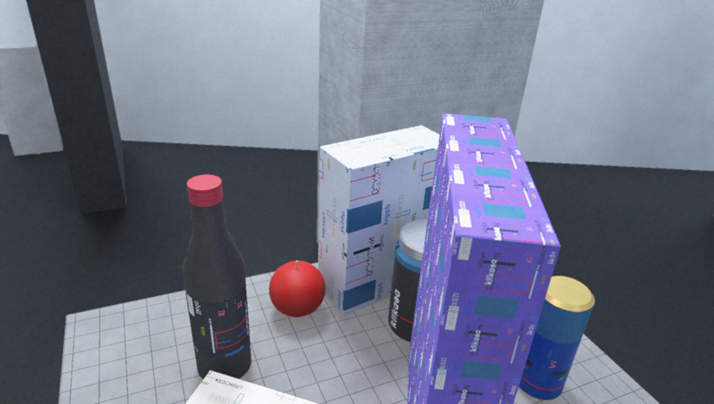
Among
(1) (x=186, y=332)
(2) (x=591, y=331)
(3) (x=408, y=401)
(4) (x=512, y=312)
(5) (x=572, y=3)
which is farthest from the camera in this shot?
(5) (x=572, y=3)

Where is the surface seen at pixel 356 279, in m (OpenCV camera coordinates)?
(-0.001, 0.096, 0.634)

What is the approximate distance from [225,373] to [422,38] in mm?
1147

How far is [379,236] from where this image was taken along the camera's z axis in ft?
2.041

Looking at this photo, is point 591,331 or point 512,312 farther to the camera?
point 591,331

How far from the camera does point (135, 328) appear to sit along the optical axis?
61.7 centimetres

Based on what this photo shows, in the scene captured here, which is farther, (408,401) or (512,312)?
(408,401)

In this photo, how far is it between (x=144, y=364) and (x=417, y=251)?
329mm

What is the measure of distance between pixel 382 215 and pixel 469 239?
0.329m

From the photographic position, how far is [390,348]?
0.609 m

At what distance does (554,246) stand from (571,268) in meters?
1.908

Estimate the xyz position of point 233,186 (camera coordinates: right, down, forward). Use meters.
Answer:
(-0.596, -0.075, 2.470)

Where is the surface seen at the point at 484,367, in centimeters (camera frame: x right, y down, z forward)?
(8.2, 10.6, 32.6)

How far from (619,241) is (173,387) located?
2.129m

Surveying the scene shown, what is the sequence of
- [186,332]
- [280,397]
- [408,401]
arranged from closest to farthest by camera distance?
[280,397] < [408,401] < [186,332]

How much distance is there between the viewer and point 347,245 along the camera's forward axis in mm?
598

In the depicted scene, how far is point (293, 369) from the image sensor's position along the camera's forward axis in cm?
57.5

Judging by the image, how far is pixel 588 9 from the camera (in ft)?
8.164

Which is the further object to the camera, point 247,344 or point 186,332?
point 186,332

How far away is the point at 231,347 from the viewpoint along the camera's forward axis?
531 millimetres

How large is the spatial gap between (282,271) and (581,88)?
2511 millimetres

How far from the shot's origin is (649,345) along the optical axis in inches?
65.83

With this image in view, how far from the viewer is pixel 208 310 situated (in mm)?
499
